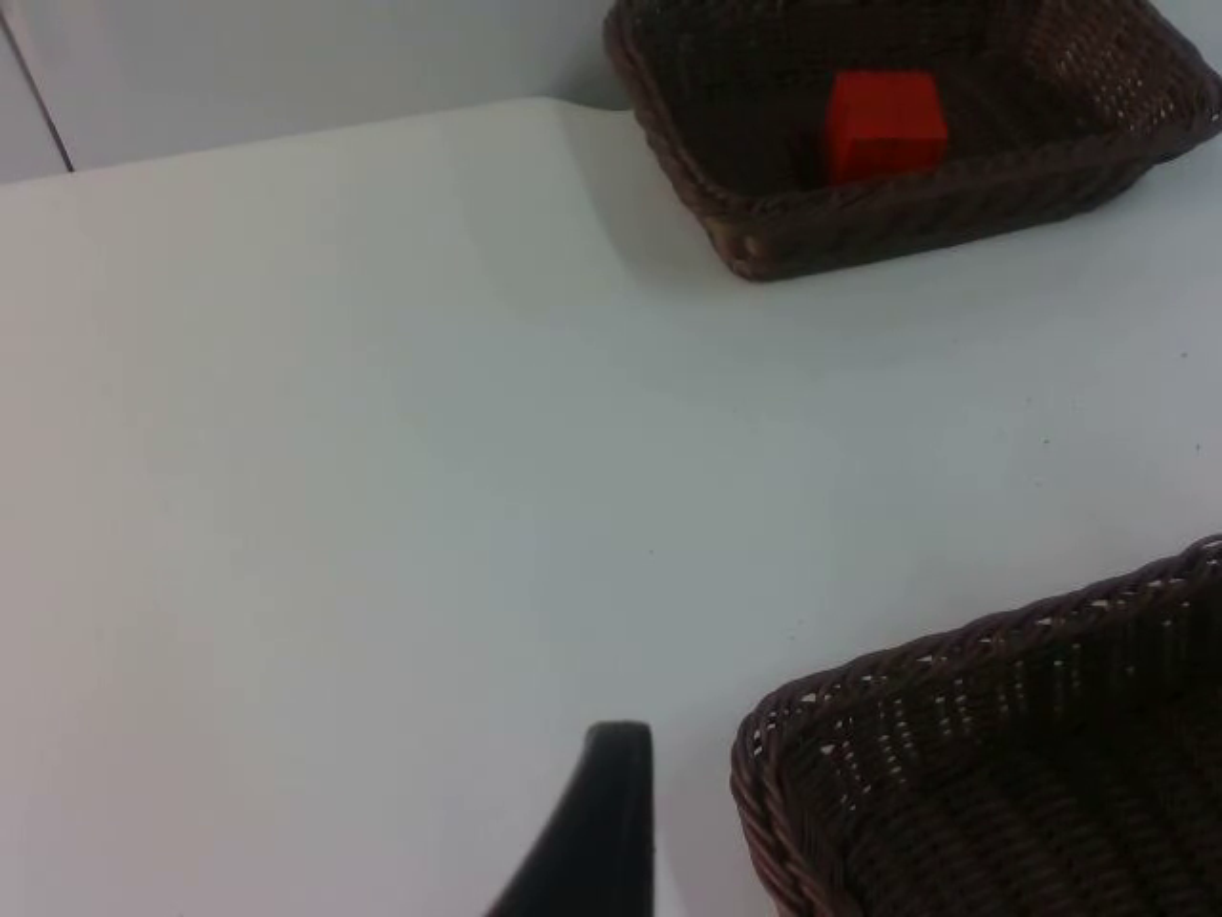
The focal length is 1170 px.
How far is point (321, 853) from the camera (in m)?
0.430
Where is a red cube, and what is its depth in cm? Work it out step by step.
Pixel: (883, 125)
Opposite edges: (825, 129), (943, 120)
Apparent size = sqrt((943 - 825)^2 + (129 - 120)^2) = 118 px
Real size: about 5.8 cm
Distance = focal length * real size / apparent size = 1170 * 5.8 / 118 = 57.5 cm
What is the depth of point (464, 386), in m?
0.567
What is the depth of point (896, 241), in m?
0.601
